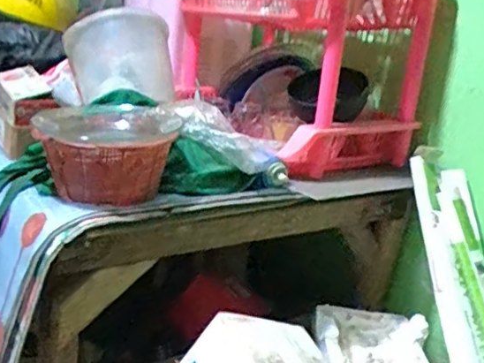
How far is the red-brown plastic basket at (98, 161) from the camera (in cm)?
77.7
